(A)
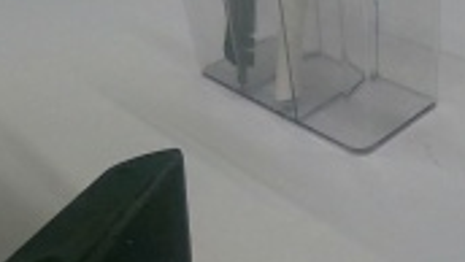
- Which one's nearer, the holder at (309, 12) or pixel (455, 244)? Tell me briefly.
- Pixel (455, 244), I think.
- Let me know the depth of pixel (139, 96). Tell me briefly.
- 13.2 inches or so.
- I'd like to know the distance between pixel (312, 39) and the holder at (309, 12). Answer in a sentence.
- The distance is about 0.5 inches.
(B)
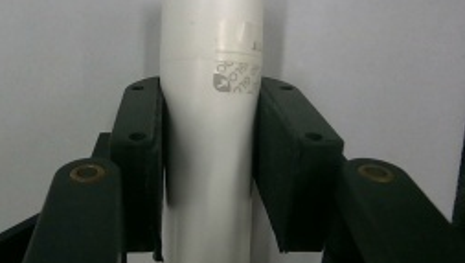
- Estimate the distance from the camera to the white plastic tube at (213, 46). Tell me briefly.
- Roughly 3.2 inches.
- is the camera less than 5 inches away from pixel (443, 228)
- Yes
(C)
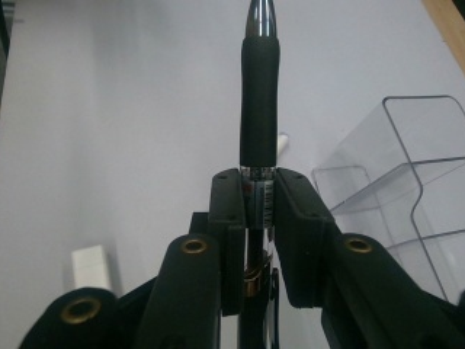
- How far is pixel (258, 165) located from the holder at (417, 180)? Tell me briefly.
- About 5.0 inches, straight-line.
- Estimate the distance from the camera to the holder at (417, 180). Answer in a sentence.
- That's 6.9 inches.
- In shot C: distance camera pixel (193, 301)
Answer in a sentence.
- It's roughly 2.0 inches from the lens.
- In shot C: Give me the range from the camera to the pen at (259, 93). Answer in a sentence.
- It's about 3.6 inches away.
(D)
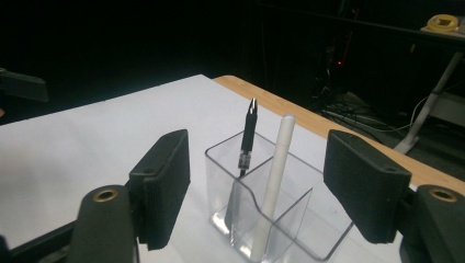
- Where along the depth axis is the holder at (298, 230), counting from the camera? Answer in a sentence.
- The camera is 9.6 inches from the holder at (298, 230).
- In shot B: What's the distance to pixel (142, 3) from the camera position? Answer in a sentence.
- It's about 4.2 inches away.
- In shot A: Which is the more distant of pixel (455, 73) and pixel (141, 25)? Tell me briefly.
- Pixel (141, 25), I'd say.
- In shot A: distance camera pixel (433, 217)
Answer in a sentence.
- I'd say 8.6 inches.
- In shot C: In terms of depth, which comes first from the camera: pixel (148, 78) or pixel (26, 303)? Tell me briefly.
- Going with pixel (26, 303).
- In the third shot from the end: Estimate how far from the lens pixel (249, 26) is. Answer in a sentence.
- Pixel (249, 26) sits about 3.3 inches away.
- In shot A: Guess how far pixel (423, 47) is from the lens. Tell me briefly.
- Roughly 10.1 inches.
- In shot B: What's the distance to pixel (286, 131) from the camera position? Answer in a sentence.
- I'd say 3.1 inches.
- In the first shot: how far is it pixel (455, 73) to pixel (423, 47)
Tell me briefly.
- About 2.3 inches apart.
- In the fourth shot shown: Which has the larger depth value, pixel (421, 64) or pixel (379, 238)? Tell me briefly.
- Pixel (421, 64), by depth.
